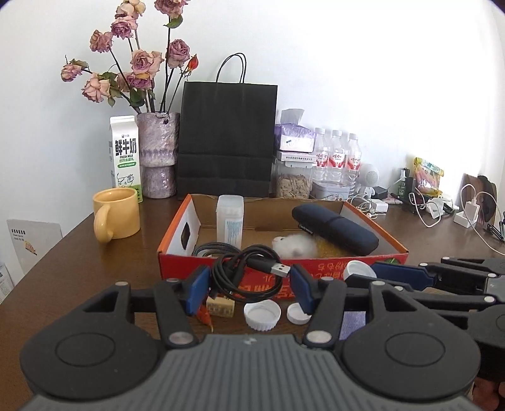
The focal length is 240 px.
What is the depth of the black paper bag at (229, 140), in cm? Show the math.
Real size ≈ 25.2 cm
Edges: (179, 138), (273, 143)
Size in the image = √((273 − 179)² + (143 − 138)²) = 94 px
Depth = focal length × real size / size in the image = 240 × 25.2 / 94 = 64.3 cm
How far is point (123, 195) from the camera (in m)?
0.45
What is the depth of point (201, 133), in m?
0.59
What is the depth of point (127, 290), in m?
0.08
